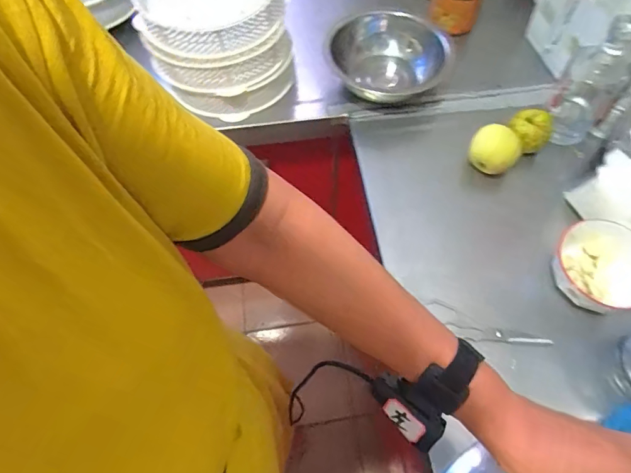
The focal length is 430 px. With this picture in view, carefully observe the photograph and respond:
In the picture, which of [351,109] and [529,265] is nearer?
[529,265]

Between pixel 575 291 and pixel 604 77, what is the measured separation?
12.74 inches

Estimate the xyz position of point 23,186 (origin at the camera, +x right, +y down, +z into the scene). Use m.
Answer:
(-0.122, -0.021, 0.186)

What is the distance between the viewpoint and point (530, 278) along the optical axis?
65.4 cm

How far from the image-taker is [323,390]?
4.028 ft

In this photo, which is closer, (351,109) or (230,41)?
(230,41)

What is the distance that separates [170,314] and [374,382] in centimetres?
19.3

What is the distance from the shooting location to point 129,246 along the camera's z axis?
0.774 feet

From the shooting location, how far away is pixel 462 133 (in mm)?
709

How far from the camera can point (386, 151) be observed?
2.431 feet

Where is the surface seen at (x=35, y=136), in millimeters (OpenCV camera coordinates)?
(-119, -42, 188)

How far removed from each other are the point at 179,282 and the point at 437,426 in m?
0.234

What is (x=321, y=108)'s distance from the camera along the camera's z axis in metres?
0.756

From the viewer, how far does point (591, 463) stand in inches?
11.33

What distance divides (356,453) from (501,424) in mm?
963

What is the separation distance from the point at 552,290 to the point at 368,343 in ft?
1.446

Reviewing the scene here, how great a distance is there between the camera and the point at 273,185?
1.071 feet

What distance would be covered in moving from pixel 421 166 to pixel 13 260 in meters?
0.643

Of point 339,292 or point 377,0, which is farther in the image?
point 377,0

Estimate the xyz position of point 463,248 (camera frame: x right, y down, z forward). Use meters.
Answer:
(0.249, 0.021, 0.702)

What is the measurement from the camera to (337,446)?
3.849 feet

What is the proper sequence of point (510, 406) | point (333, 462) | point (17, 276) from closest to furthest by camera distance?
point (17, 276) → point (510, 406) → point (333, 462)

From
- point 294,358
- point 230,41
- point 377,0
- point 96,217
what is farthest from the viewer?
point 294,358
